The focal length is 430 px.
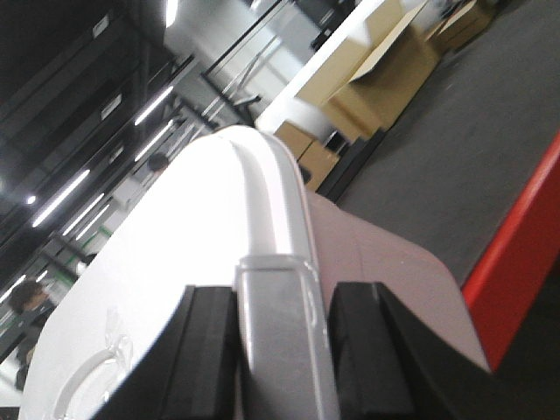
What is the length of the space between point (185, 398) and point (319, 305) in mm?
44

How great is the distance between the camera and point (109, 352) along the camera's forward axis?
186 mm

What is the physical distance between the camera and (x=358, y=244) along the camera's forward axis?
145 mm

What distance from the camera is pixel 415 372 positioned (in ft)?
0.243

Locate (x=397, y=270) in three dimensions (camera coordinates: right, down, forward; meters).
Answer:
(0.042, 0.027, 0.154)

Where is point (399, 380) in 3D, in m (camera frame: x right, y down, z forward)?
(0.021, 0.032, 0.075)

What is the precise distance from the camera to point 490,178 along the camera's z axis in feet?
2.497

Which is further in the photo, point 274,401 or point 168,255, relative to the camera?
point 168,255

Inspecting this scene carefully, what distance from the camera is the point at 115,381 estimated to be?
0.178 meters

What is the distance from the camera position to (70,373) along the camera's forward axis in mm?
214

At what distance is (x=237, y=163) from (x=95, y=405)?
0.123 meters

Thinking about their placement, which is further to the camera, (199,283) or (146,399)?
(199,283)

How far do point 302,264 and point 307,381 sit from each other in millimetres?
31

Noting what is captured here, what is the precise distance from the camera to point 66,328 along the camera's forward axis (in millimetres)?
251

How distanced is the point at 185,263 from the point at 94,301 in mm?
95

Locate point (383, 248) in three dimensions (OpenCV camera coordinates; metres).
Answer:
(0.038, 0.019, 0.160)

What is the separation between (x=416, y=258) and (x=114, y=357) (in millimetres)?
132

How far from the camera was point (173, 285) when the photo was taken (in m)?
0.163

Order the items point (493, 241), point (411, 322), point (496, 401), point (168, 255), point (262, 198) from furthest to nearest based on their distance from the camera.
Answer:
point (493, 241), point (168, 255), point (262, 198), point (411, 322), point (496, 401)

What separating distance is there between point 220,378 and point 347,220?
9.0 cm

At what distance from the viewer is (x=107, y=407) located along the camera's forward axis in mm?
67

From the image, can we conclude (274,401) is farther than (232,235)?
No

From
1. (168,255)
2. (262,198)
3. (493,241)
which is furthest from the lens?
(493,241)
